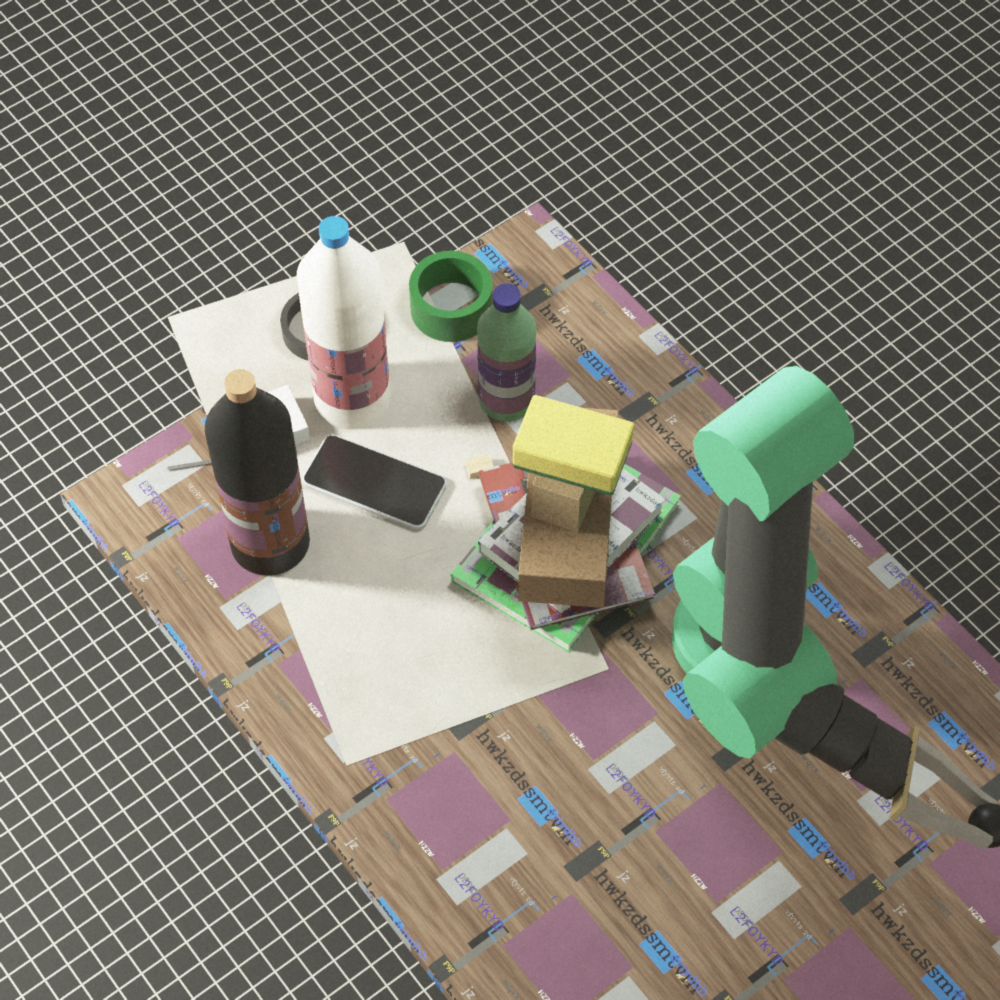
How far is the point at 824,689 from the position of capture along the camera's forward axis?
6.560 feet

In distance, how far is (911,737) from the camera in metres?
2.066

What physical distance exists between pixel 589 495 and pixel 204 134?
1.639 m

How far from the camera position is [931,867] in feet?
7.045

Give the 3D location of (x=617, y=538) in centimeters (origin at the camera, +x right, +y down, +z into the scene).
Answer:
(12.6, 4.1, 228.4)

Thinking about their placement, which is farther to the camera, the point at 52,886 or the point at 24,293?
the point at 24,293

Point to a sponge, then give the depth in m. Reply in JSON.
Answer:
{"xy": [572, 445], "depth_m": 2.153}

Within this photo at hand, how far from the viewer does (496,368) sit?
2340mm

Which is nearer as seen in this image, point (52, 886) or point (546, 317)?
point (546, 317)

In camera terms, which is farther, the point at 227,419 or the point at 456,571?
the point at 456,571

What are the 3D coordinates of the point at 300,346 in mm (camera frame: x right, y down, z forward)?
(-230, -177, 2452)

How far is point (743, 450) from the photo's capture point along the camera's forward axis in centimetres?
188.0

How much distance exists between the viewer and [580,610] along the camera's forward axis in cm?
226.8

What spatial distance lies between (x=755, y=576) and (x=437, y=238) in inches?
65.34

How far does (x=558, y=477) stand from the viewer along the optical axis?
2.171 m

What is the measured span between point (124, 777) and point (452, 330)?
3.038 ft

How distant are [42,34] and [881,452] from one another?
64.63 inches

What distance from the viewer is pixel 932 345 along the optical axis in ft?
11.091
